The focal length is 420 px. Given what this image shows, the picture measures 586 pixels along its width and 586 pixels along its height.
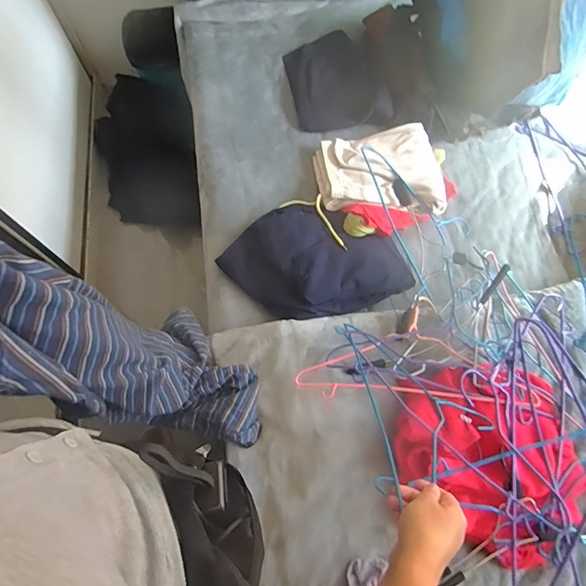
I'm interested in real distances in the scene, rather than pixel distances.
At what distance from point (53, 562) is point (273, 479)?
0.60 meters

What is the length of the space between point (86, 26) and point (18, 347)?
144.8 cm

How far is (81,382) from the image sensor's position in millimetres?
600

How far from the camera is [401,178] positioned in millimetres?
995

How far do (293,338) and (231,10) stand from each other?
957 mm

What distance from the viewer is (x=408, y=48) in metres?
1.06

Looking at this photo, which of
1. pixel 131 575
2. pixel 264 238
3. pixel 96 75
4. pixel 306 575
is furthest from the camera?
pixel 96 75

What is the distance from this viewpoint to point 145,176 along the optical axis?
1471 mm

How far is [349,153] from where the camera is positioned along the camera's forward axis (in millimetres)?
1027

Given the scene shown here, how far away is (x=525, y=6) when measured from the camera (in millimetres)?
916

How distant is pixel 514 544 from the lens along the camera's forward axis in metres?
0.67

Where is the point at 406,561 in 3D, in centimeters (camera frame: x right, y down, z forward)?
(10.5, 24.8, 39.2)

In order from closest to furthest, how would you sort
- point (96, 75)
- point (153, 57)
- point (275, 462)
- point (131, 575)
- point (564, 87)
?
point (131, 575) → point (275, 462) → point (564, 87) → point (153, 57) → point (96, 75)

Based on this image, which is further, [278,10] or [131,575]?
[278,10]

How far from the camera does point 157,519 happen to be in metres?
0.37

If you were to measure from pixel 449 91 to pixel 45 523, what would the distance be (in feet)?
3.64

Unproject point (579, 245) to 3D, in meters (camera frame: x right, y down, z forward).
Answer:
(0.669, -0.110, 0.990)

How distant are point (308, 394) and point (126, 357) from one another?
1.103 ft

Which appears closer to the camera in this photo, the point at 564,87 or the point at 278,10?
the point at 564,87

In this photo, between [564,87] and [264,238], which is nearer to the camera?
[264,238]

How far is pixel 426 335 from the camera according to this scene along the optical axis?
0.81 m

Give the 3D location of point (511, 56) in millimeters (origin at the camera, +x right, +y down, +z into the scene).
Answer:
(484, -525, 939)

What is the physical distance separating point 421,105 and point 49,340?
954mm
